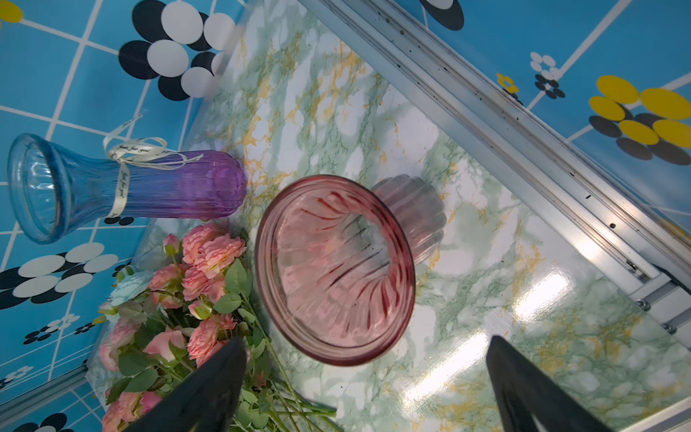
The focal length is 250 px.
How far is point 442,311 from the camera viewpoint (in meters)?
0.323

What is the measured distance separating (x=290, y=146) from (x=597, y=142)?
375 millimetres

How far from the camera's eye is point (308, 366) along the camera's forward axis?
0.423 meters

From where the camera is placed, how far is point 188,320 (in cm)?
49.2

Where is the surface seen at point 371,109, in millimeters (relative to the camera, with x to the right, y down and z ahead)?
(37, -135, 330)

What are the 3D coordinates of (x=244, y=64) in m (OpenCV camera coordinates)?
(-0.163, -0.229, 0.405)

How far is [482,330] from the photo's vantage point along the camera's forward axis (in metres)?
0.306

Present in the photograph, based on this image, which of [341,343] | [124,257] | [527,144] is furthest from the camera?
[124,257]

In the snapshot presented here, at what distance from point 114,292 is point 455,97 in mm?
595

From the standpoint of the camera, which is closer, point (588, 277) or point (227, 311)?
point (588, 277)

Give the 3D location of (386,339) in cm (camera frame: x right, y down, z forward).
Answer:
(2.1, 5.8, 12.6)

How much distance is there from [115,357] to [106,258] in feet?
0.874

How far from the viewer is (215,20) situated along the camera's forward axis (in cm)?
40.6

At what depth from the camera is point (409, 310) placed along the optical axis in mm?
118

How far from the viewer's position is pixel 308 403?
0.432m

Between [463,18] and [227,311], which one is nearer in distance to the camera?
[463,18]

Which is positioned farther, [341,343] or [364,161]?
[364,161]

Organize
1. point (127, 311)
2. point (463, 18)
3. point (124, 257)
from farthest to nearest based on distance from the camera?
point (124, 257) → point (127, 311) → point (463, 18)

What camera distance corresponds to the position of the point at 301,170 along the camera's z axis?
1.265ft

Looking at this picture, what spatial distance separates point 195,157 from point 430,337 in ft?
1.325

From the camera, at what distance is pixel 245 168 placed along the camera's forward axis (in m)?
0.430

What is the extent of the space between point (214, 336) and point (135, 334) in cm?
18.0

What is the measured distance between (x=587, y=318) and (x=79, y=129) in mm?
736
